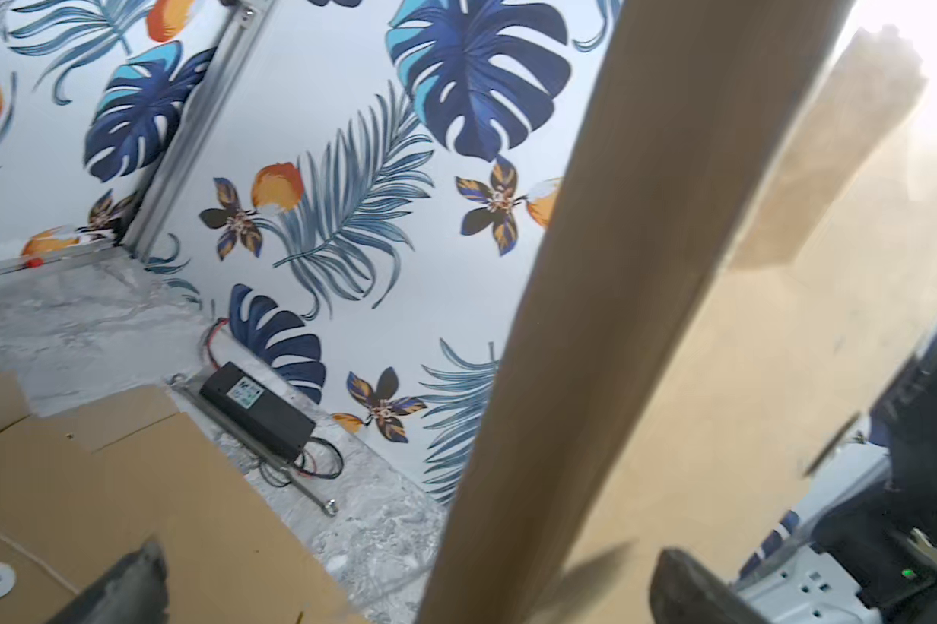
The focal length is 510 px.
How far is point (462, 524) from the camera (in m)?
0.090
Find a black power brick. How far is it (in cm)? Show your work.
Location: (239, 397)
Edge pixels: (212, 375), (303, 445)
Span in the image = sqrt((303 - 212)^2 + (445 - 375)^2) = 115 px
Real span: about 13.8 cm
Depth = focal length * real span / span in the image = 510 * 13.8 / 115 = 61.2 cm
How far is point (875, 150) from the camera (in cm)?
7.1
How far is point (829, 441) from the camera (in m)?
0.150
